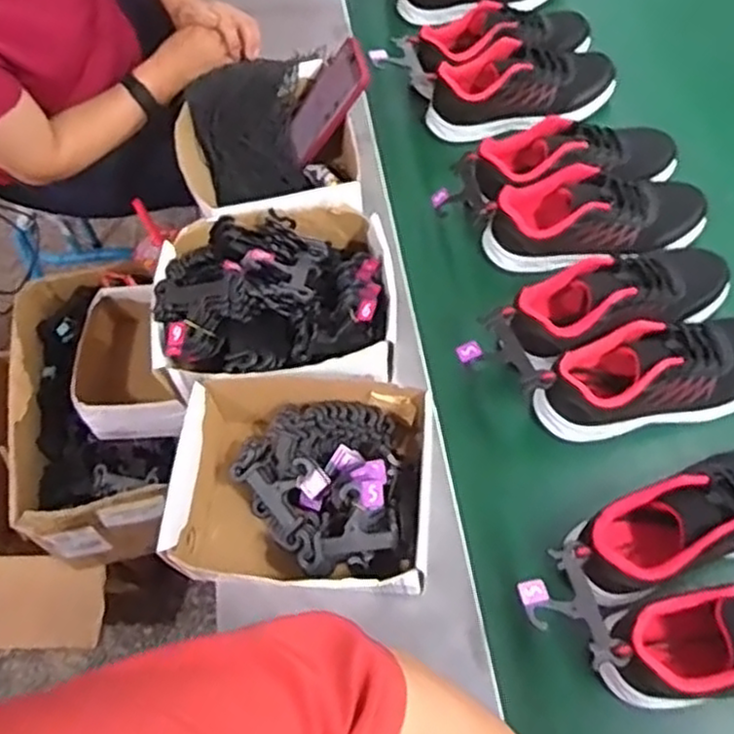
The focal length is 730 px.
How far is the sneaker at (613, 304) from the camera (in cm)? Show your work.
Opposite edges: (512, 330), (726, 265)
Actual size across the view ≈ 24.0 cm
Size in pixels = sqrt((726 - 512)^2 + (330 - 265)^2) = 224 px
Distance = focal length * actual size / size in pixels = 730 * 24.0 / 224 = 78.2 cm
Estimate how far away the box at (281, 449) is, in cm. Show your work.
Opposite edges: (167, 490), (429, 490)
Actual size across the view ≈ 24.8 cm
Size in pixels = 429 - 167 = 262 px
Distance = focal length * actual size / size in pixels = 730 * 24.8 / 262 = 69.1 cm
